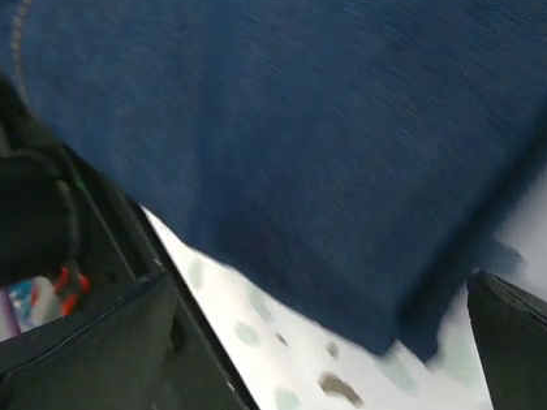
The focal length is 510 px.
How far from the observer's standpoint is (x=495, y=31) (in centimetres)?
12.1

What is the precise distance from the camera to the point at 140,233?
257 mm

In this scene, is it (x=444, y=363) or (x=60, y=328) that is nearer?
(x=60, y=328)

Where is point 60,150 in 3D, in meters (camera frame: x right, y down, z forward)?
(-0.106, -0.027, 0.268)

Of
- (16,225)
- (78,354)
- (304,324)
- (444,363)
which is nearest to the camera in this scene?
(78,354)

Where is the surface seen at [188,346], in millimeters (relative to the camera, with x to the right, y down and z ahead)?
(-41, 70, 254)

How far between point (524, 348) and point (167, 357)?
195 mm

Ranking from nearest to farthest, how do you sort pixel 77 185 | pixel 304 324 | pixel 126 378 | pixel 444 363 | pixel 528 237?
pixel 126 378, pixel 528 237, pixel 444 363, pixel 304 324, pixel 77 185

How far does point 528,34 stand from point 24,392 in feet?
0.412

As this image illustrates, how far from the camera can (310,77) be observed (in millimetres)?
150

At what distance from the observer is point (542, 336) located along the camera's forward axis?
0.311 feet

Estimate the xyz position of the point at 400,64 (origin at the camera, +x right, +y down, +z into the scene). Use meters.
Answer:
(0.034, -0.037, 0.134)

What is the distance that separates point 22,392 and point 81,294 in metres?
0.217

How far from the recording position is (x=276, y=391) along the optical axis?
0.228 m

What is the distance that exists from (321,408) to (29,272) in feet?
0.494

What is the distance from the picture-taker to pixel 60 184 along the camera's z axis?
10.32 inches

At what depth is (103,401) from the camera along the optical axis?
4.13 inches

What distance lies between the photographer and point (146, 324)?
129 mm

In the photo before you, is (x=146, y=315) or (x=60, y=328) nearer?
(x=60, y=328)

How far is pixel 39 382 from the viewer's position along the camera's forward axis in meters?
0.083

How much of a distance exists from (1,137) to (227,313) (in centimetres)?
17.2

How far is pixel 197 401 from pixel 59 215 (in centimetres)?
11.4
